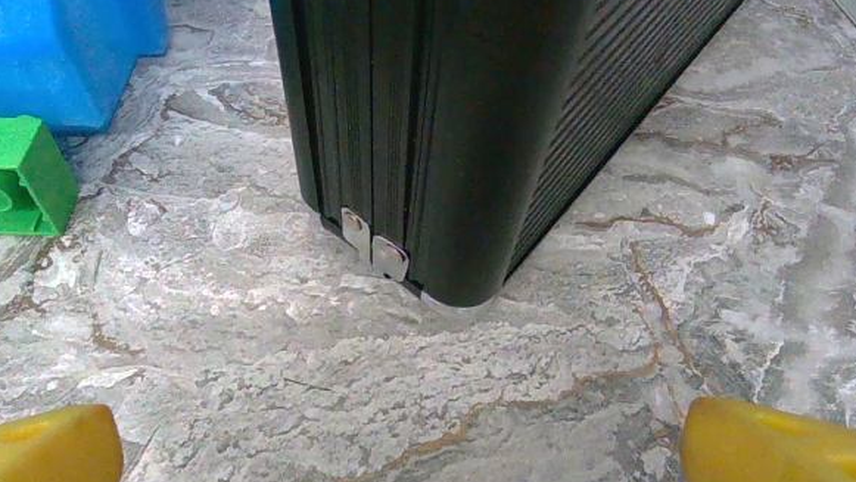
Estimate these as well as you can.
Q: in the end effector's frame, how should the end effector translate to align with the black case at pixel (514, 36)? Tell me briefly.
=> 0.6 inches to the right and 2.3 inches up.
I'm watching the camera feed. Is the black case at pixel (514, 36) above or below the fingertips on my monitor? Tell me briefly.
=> The black case at pixel (514, 36) appears above the fingertips in the image.
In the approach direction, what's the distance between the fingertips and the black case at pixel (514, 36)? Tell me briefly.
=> Roughly 0.6 inches.
